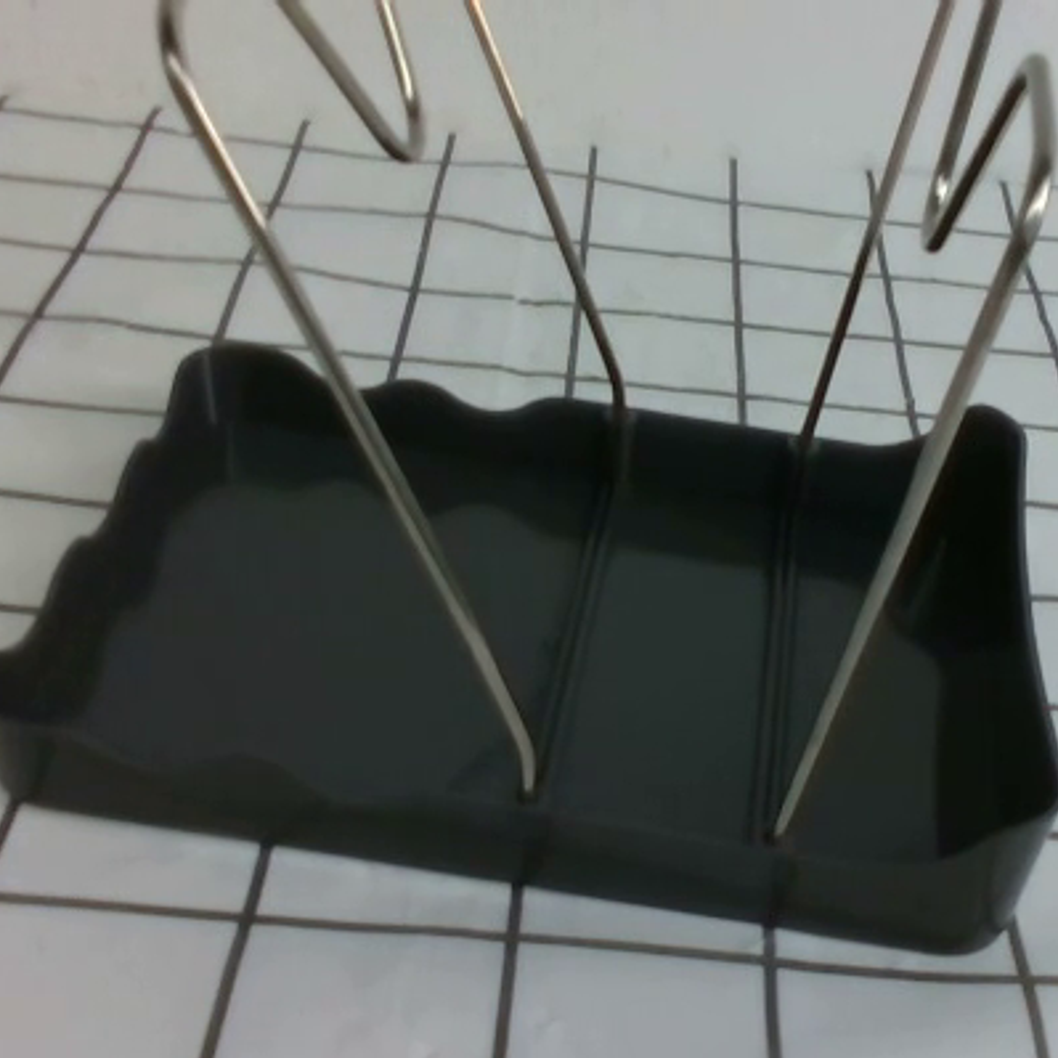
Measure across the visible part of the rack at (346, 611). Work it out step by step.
Actual size ~ 22.4 cm
Opposite edges: (125, 474), (1022, 474)
Size in pixels = 1022 - 125 = 897 px
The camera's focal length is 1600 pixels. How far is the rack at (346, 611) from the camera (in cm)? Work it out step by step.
Distance from the camera = focal length * actual size / size in pixels = 1600 * 22.4 / 897 = 40.0 cm
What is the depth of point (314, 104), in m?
0.55
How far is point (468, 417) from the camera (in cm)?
40.8
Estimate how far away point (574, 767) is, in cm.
34.6
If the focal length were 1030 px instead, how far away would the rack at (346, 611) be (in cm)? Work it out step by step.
Distance from the camera = focal length * actual size / size in pixels = 1030 * 22.4 / 897 = 25.7 cm
